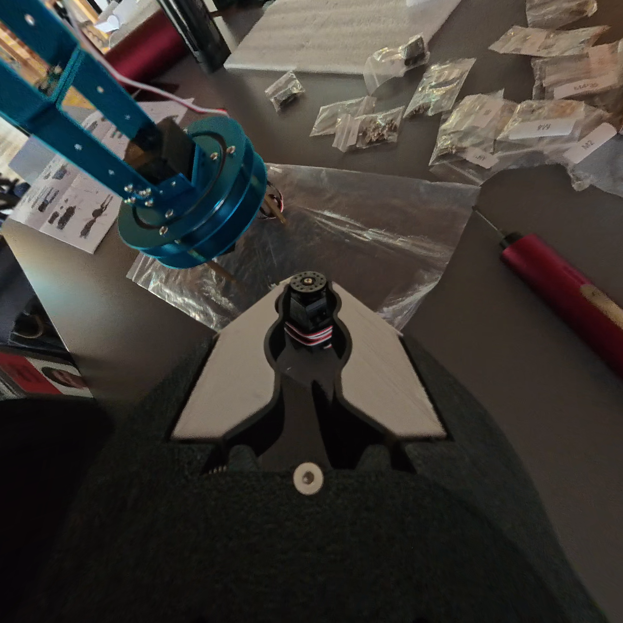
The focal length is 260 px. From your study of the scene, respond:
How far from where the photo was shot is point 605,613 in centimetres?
10.0

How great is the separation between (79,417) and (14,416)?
0.04 m

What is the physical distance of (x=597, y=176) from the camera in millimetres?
153

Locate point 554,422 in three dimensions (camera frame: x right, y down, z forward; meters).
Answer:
(0.115, 0.053, 0.124)

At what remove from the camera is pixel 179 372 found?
0.263ft

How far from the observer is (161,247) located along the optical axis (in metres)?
0.17

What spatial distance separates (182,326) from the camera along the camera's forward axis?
0.24 m

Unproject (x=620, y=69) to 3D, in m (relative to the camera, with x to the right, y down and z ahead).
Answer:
(0.197, -0.154, 0.166)

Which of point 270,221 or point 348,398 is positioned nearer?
point 348,398

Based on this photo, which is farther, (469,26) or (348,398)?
(469,26)

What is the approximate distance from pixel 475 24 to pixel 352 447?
1.198 feet

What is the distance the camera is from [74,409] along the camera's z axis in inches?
9.19

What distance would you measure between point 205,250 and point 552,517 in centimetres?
23.1

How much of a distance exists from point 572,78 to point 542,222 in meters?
0.11

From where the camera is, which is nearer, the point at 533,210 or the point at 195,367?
the point at 195,367

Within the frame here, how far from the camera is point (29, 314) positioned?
2.526ft

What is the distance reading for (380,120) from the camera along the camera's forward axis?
9.28 inches
